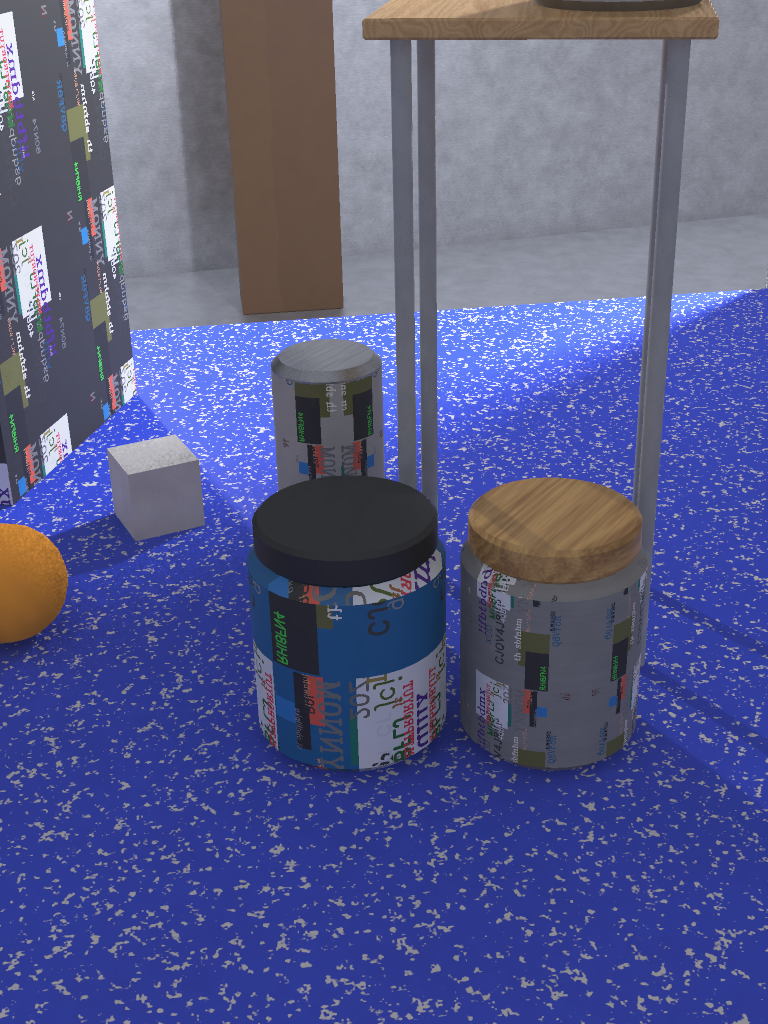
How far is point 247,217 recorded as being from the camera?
3368 millimetres

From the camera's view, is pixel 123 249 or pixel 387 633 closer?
pixel 387 633

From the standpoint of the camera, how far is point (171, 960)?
18.89 inches

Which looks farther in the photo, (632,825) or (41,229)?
(41,229)

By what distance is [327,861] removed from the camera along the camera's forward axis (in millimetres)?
524

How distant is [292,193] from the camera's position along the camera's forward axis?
3358 millimetres

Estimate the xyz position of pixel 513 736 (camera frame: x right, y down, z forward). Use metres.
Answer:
(0.054, 0.093, 0.562)

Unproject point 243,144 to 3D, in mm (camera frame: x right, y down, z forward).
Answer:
(-340, -890, 3289)

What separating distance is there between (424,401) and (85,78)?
347 millimetres

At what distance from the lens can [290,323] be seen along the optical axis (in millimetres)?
1107

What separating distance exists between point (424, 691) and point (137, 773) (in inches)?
5.01

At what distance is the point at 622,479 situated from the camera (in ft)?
2.713

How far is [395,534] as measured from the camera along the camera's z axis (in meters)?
0.541

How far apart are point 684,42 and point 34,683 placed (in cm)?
40.1

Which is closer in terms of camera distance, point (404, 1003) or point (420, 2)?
point (404, 1003)

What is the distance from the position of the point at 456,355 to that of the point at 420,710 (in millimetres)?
506

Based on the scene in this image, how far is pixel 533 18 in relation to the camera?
0.516m
